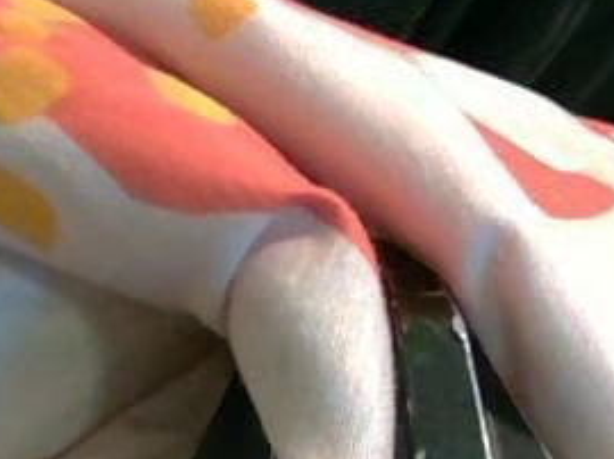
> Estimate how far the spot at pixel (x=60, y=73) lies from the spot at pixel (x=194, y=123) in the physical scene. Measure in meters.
Somewhere around 0.014 meters.
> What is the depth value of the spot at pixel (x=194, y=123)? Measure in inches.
Depth: 3.4 inches.
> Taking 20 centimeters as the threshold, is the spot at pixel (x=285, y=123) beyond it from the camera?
No
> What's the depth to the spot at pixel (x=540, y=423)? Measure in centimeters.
Its depth is about 8.1 centimeters.
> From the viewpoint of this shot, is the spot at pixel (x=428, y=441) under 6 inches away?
Yes
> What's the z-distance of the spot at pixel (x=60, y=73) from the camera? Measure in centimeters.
That's 8.8 centimeters.
